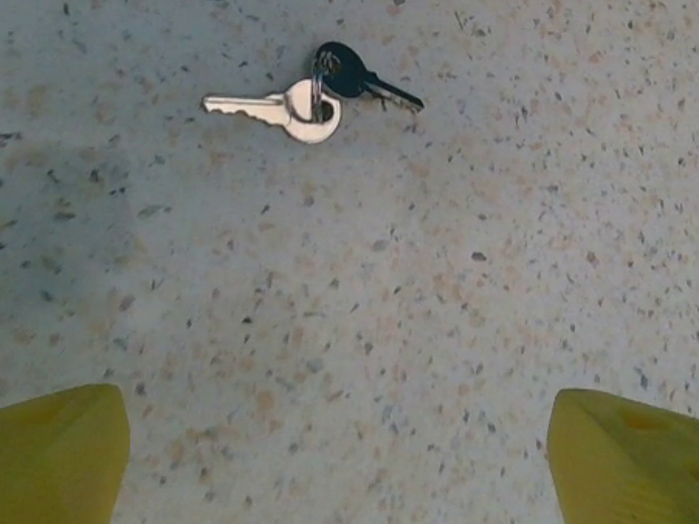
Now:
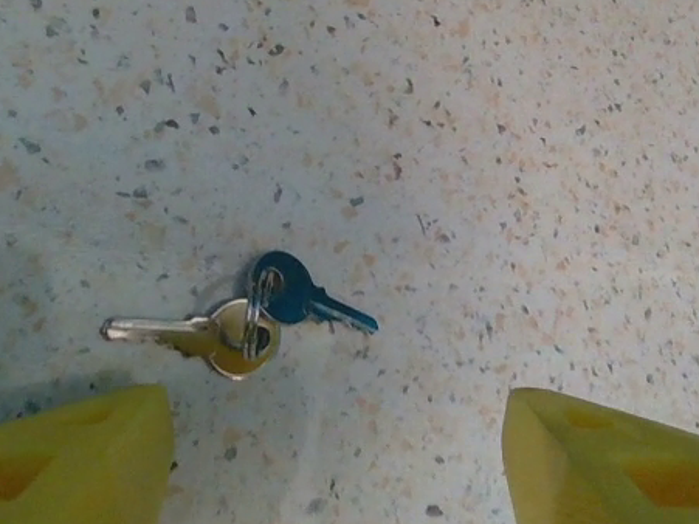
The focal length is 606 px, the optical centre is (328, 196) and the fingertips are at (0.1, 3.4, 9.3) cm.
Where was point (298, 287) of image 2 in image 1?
[353, 70]
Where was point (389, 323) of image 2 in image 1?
[434, 104]
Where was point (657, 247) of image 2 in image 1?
[694, 42]
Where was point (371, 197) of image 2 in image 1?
out of view
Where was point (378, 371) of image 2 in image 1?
[426, 143]
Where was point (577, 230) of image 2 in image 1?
[610, 26]
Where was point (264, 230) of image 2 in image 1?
[321, 25]
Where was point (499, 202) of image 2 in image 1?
[532, 0]
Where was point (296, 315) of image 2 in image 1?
[353, 91]
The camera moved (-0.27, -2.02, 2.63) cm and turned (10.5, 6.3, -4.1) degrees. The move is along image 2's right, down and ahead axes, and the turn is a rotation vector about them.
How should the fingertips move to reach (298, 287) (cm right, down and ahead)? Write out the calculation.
Match in image 1: (353, 70)
Lens distortion: small
Corrected for the turn = (353, 70) rotated by (-10.5, -6.3, 4.1) degrees = (291, 182)
Shift in y = 182 - 287 = -105 px
Pixels from centre = 182 - 196 = -14 px
Depth = (focal length · move down - pixels from centre · move ahead) / shift = (606 · (-2.02) - (-14) · 2.63) / (-105) = (-1224.12 - (-36.82)) / (-105) = -1187.3 / (-105) = 11.3 cm
Right of the camera = (x - centre x) · depth / focal length = (298 - 328) · 11.3 / 606 = -0.6 cm
Down from the camera = (y - centre y) · depth / focal length = (287 - 196) · 11.3 / 606 = 1.7 cm
Offset = (right, down, depth) - fingertips = (-0.6, 1.7, 11.3) - (0.1, 3.4, 9.3) = (-0.7, -1.7, 2.0) cm
Between the fingers? no
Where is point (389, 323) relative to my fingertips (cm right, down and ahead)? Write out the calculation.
Match in image 1: (434, 104)
Lens distortion: small
Corrected for the turn = (434, 104) rotated by (-10.5, -6.3, 4.1) degrees = (368, 222)
Shift in y = 222 - 323 = -101 px
Pixels from centre = 222 - 196 = 26 px
Depth = (focal length · move down - pixels from centre · move ahead) / shift = (606 · (-2.02) - 26 · 2.63) / (-101) = (-1224.12 - 68.38) / (-101) = -1292.5 / (-101) = 12.8 cm
Right of the camera = (x - centre x) · depth / focal length = (389 - 328) · 12.8 / 606 = 1.3 cm
Down from the camera = (y - centre y) · depth / focal length = (323 - 196) · 12.8 / 606 = 2.7 cm
Offset = (right, down, depth) - fingertips = (1.3, 2.7, 12.8) - (0.1, 3.4, 9.3) = (1.2, -0.7, 3.5) cm
Between the fingers? no
